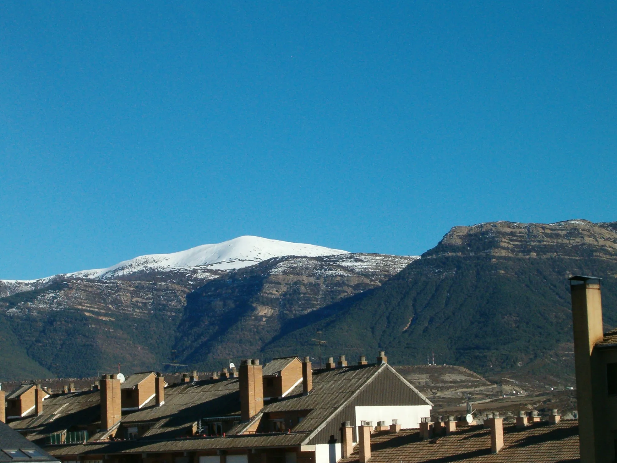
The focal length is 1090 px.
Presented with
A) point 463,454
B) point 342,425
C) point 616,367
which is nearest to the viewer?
point 616,367

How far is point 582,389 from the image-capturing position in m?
41.1

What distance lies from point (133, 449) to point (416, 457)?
2566cm

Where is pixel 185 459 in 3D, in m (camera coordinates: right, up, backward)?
(-8.68, -16.05, -76.72)

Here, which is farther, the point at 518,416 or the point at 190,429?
the point at 190,429

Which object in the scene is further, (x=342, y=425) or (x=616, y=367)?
(x=342, y=425)

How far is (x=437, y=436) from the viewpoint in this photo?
6372cm

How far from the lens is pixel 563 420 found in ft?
197

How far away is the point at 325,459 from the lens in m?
68.8

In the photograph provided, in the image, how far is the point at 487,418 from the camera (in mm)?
75424

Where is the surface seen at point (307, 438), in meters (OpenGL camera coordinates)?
(-0.07, -13.06, -68.81)

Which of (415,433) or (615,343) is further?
(415,433)

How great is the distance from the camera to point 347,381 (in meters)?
75.9

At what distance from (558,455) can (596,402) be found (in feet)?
46.9

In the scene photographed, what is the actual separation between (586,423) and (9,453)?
3311cm

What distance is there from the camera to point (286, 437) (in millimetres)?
70184

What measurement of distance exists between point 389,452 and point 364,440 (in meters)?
1.68

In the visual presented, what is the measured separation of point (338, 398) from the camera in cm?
7326

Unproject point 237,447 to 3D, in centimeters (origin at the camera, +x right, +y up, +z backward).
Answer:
(-472, -1428, -7205)

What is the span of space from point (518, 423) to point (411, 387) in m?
17.7

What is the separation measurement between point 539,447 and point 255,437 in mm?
22664

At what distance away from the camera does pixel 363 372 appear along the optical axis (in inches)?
3003

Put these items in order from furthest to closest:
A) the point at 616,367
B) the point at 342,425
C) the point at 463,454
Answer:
1. the point at 342,425
2. the point at 463,454
3. the point at 616,367
